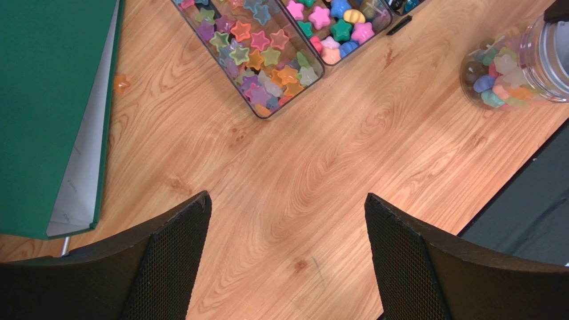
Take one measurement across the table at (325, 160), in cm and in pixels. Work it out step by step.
Physical size: about 49.2 cm
Opposite edges: (108, 160), (526, 160)
Apparent size = 526 - 108 = 418 px
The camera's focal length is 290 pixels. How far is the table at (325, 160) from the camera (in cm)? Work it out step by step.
Distance from the camera = focal length * physical size / apparent size = 290 * 49.2 / 418 = 34.1 cm
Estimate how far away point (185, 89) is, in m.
0.328
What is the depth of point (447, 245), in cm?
8.4
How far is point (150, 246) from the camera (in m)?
0.085
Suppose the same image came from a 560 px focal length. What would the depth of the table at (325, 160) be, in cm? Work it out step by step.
Distance from the camera = focal length * physical size / apparent size = 560 * 49.2 / 418 = 65.9 cm
